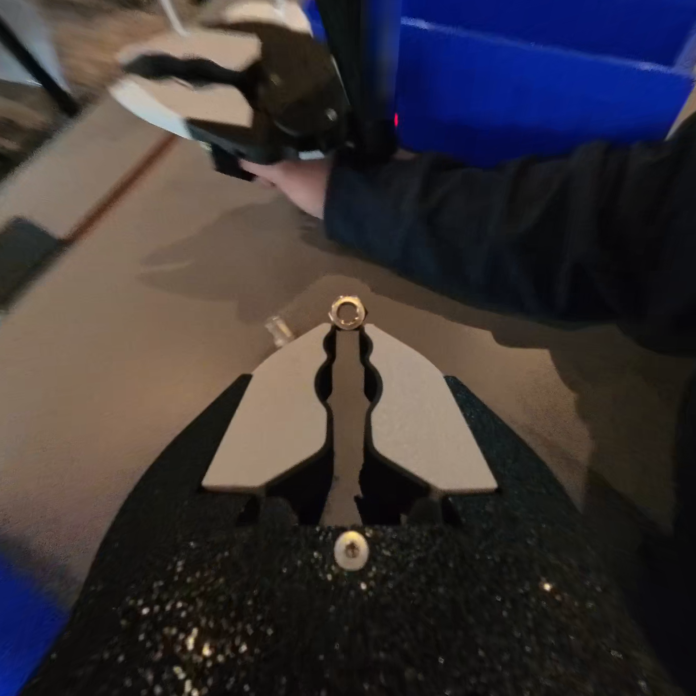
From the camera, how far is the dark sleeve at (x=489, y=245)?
About 19.9 centimetres.
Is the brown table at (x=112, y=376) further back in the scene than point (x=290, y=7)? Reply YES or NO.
NO.
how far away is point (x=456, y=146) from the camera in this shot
About 27.9 centimetres.
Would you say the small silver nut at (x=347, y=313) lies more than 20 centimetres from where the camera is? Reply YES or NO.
NO.
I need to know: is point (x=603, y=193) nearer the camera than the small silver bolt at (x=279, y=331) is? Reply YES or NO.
YES.
